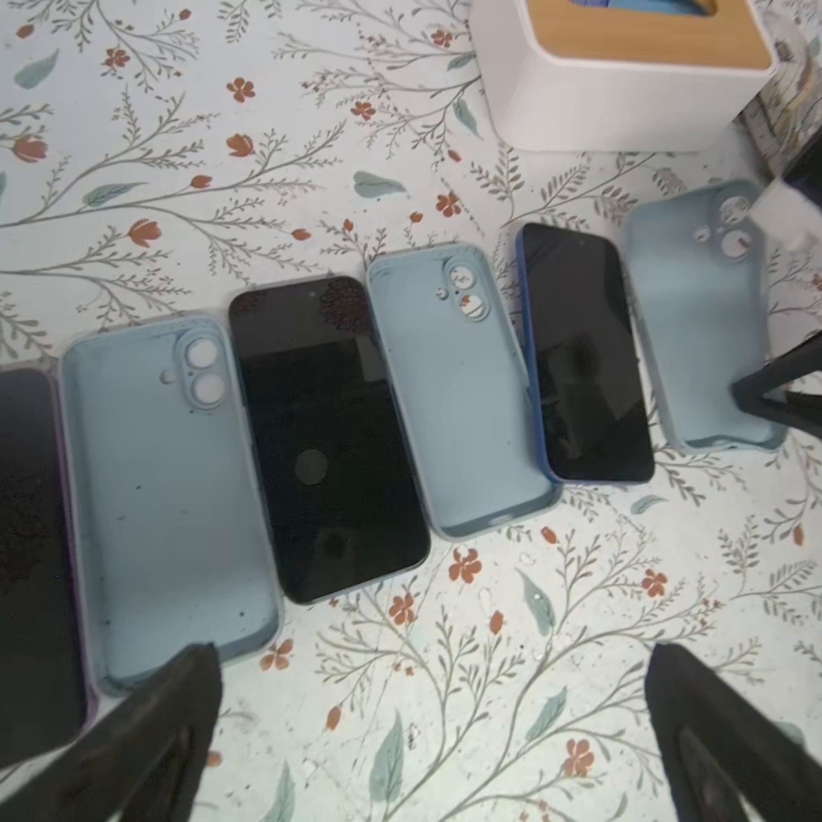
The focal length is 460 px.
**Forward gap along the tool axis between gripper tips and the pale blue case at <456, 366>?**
17.3 centimeters

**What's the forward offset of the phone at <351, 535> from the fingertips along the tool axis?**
10.4 centimeters

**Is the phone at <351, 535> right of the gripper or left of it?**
Left

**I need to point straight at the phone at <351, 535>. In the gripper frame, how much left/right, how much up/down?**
4.2 centimeters to the left; 5.9 centimeters down

